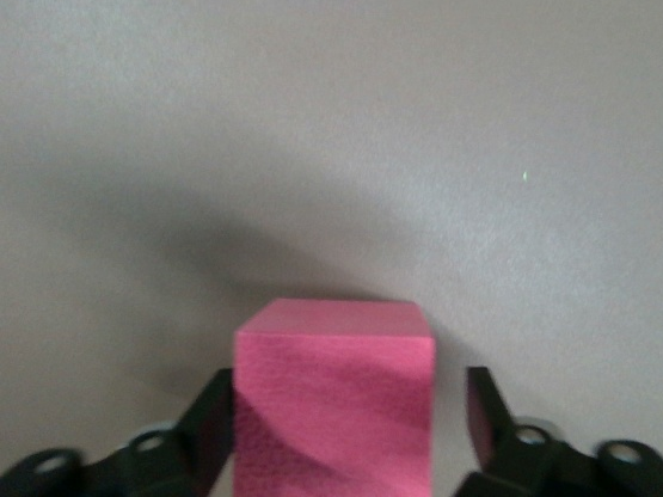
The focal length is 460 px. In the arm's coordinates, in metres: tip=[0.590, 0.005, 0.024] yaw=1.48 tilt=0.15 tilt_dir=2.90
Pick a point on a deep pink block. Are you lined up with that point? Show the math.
Deep pink block: at (332, 376)
Going straight down, the gripper lands at: (354, 380)
Offset right in the image ≈ -0.005 m
Offset up in the image ≈ 0.011 m
Image right, in the arm's axes = (cos(yaw), sin(yaw)) = (cos(1.48), sin(1.48)) = (0.091, 0.996)
Image up, in the arm's axes = (-sin(yaw), cos(yaw)) = (-0.996, 0.091)
Move = offset right × image right + offset up × image up = -0.005 × (0.091, 0.996) + 0.011 × (-0.996, 0.091) = (-0.011, -0.004) m
New position = tip + move = (0.590, 0.005) + (-0.011, -0.004) = (0.579, 0.001) m
Length of the move = √((-0.011)² + (-0.004)²) = 0.012 m
Lined up (within 0.02 m)? 0.012 < 0.02, so yes
